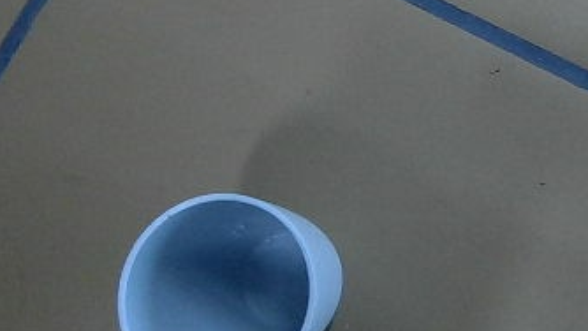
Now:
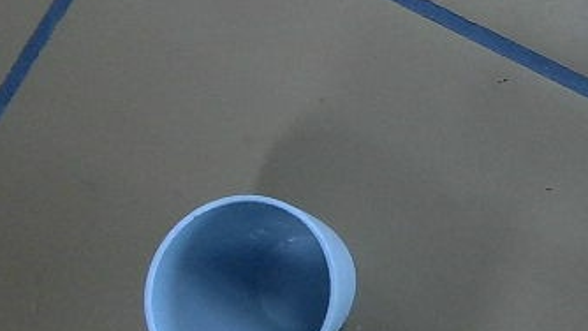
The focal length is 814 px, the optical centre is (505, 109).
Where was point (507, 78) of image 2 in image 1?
[500, 68]
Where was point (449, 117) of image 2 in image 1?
[440, 109]
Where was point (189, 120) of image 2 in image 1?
[172, 113]
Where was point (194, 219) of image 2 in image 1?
[168, 218]
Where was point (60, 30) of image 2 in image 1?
[40, 21]
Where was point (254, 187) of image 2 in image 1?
[237, 184]
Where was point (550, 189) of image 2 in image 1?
[544, 183]
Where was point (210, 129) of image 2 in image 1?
[194, 122]
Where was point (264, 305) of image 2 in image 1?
[250, 303]
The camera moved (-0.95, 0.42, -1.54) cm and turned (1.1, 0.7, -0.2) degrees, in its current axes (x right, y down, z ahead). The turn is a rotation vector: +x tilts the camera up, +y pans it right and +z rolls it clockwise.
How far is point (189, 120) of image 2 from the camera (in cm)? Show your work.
In image 1: (172, 113)
Lens distortion: small
Without the rotation = (172, 113) rotated by (-1.1, -0.7, 0.2) degrees = (160, 128)
Shift in x = 160 - 189 = -29 px
Pixels from centre = 160 - 505 = -345 px
Depth = (focal length · move right - pixels from centre · move ahead) / shift = (814 · (-0.95) - (-345) · (-1.54)) / (-29) = (-773.3 - 531.3) / (-29) = -1304.6 / (-29) = 45.0 cm
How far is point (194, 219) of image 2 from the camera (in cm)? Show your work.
In image 1: (168, 218)
Lens distortion: small
Without the rotation = (168, 218) rotated by (-1.1, -0.7, 0.2) degrees = (155, 233)
Shift in x = 155 - 194 = -39 px
Pixels from centre = 155 - 505 = -350 px
Depth = (focal length · move right - pixels from centre · move ahead) / shift = (814 · (-0.95) - (-350) · (-1.54)) / (-39) = (-773.3 - 539) / (-39) = -1312.3 / (-39) = 33.6 cm
